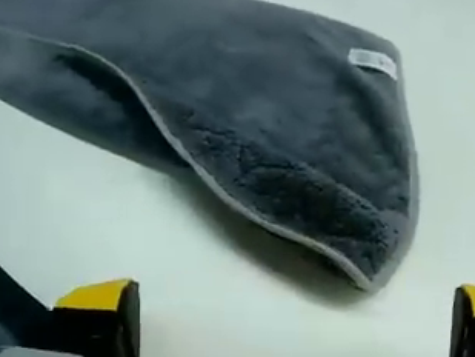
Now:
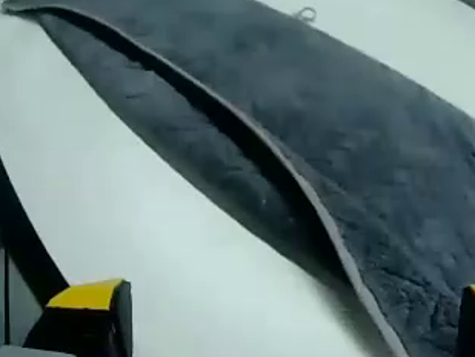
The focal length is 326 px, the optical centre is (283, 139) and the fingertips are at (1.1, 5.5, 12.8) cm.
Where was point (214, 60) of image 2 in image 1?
[70, 29]
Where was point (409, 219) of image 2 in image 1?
[229, 99]
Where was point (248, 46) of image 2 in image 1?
[96, 11]
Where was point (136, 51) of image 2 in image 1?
[12, 40]
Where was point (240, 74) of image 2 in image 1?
[87, 32]
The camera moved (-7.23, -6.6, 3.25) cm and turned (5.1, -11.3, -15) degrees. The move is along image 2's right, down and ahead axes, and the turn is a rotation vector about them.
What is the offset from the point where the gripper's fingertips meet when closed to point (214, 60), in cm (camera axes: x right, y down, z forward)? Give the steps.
In image 1: (70, 29)
Lens distortion: too large to triangulate
Estimated depth ≈ 29.4 cm
Right of the camera ≈ -6.5 cm
Down from the camera ≈ -7.4 cm
From the fingertips = (right, down, depth) - fingertips = (-6.5, -7.4, 29.4) - (1.1, 5.5, 12.8) = (-7.6, -12.9, 16.6) cm
Between the fingers? no
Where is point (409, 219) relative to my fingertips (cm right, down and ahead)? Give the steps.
In image 1: (229, 99)
Lens distortion: too large to triangulate
Estimated depth ≈ 20.5 cm
Right of the camera ≈ 8.6 cm
Down from the camera ≈ 5.4 cm
From the fingertips = (right, down, depth) - fingertips = (8.6, 5.4, 20.5) - (1.1, 5.5, 12.8) = (7.5, -0.1, 7.7) cm
Between the fingers? no
